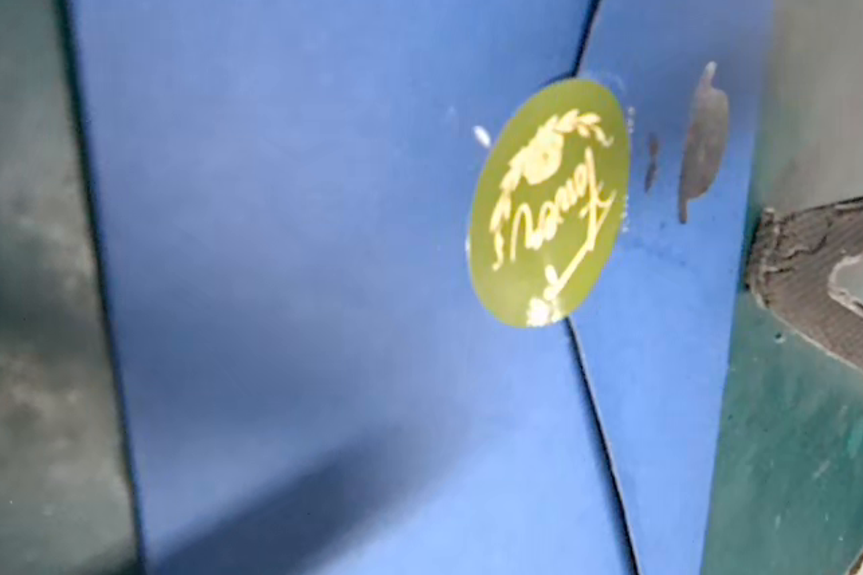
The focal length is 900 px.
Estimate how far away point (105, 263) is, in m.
0.074
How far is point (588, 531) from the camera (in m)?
0.144
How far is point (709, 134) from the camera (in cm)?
14.1
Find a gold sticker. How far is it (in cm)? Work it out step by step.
Position in the image: (548, 199)
Edges: (526, 325), (573, 78)
Size in pixels = sqrt((573 - 526)^2 + (325 - 78)^2) = 251 px
Physical size: about 3.0 cm
Depth = focal length * physical size / size in pixels = 900 * 3.0 / 251 = 10.8 cm
